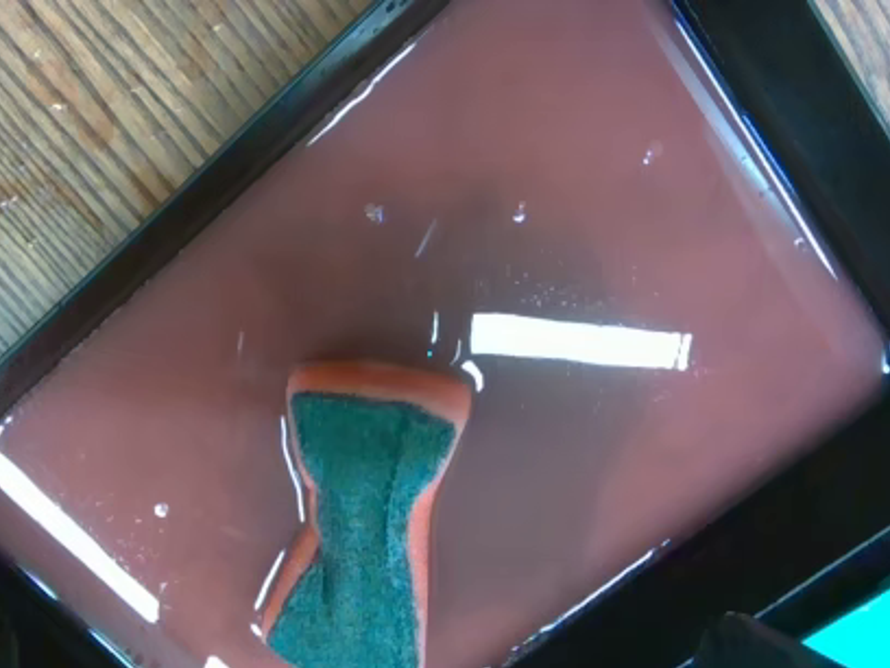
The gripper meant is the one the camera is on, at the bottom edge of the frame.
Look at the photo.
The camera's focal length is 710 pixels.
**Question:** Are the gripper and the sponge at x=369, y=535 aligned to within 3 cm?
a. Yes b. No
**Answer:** b

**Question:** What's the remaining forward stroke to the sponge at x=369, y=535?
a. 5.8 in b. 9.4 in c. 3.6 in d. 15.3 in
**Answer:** c

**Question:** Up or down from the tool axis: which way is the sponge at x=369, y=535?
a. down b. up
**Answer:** a

